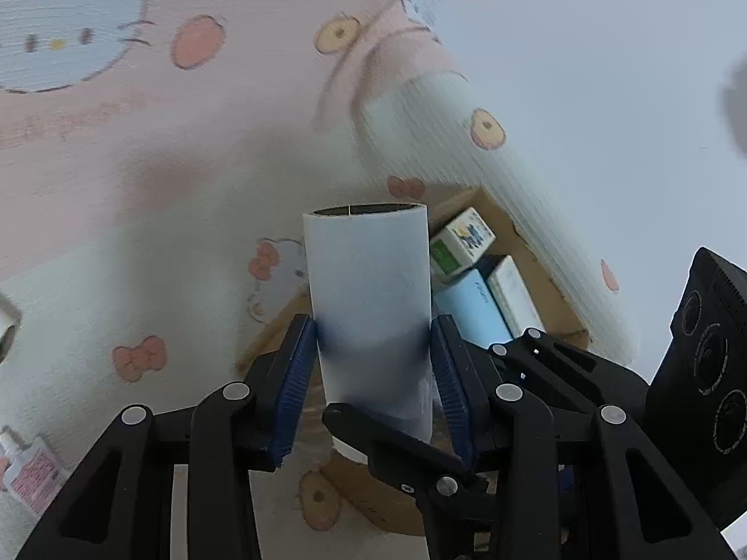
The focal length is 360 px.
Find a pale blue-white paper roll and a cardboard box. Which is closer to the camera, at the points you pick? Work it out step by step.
Pale blue-white paper roll: pixel (365, 253), depth ~ 10.2 cm
Cardboard box: pixel (362, 487), depth ~ 27.2 cm
Depths: 10.2 < 27.2
Closer: pale blue-white paper roll
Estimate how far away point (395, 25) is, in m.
0.437
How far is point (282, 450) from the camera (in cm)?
6.8
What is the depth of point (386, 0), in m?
0.436
